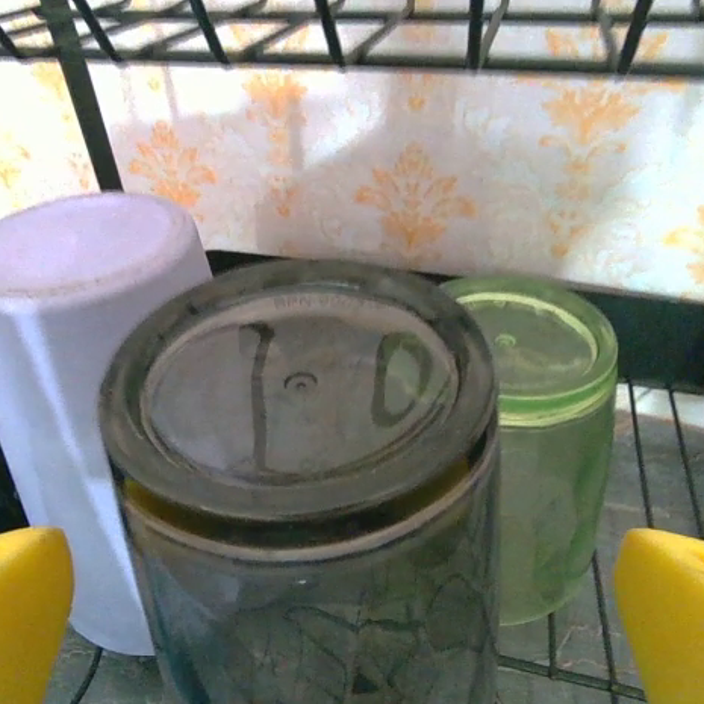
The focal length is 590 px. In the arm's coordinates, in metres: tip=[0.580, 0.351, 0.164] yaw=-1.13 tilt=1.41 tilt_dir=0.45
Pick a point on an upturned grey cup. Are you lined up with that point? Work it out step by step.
Upturned grey cup: at (300, 417)
Where the gripper would land if lowered straight down: (344, 558)
Offset right in the image ≈ -0.005 m
Offset up in the image ≈ 0.006 m
Image right, in the arm's axes = (cos(yaw), sin(yaw)) = (cos(-1.13), sin(-1.13)) = (0.427, -0.904)
Image up, in the arm's axes = (-sin(yaw), cos(yaw)) = (0.904, 0.427)
Move = offset right × image right + offset up × image up = -0.005 × (0.427, -0.904) + 0.006 × (0.904, 0.427) = (0.003, 0.007) m
Target = tip + move = (0.580, 0.351) + (0.003, 0.007) = (0.583, 0.358) m
Length of the move = √(0.003² + 0.007²) = 0.008 m
Lined up (within 0.02 m)? 0.008 < 0.02, so yes
